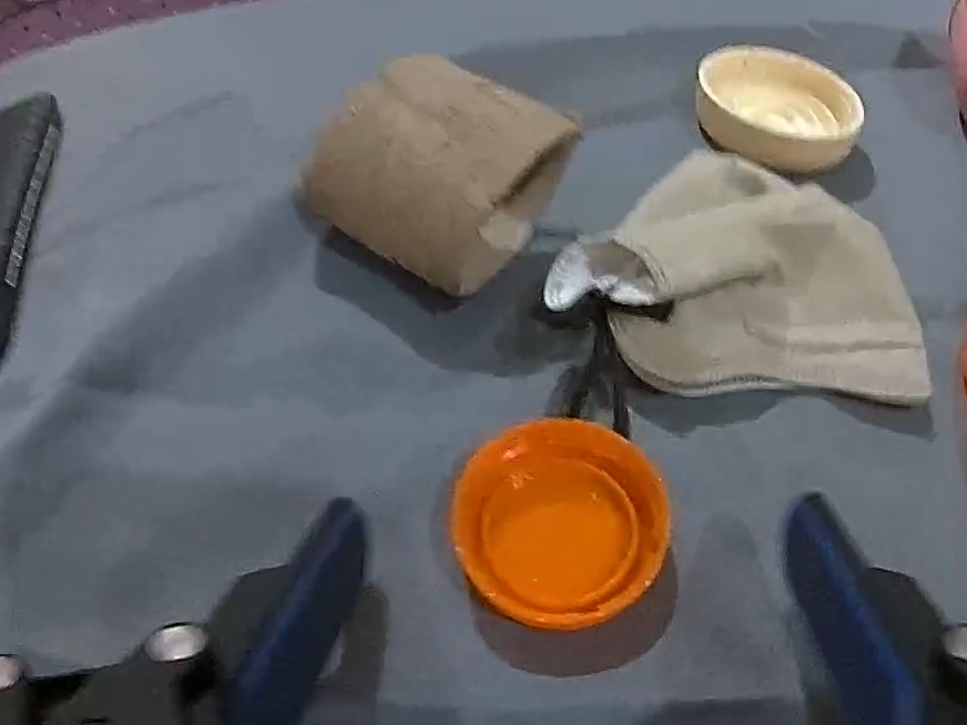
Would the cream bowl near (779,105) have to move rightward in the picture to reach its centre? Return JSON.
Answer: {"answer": "no"}
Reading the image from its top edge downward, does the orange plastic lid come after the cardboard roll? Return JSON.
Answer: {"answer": "yes"}
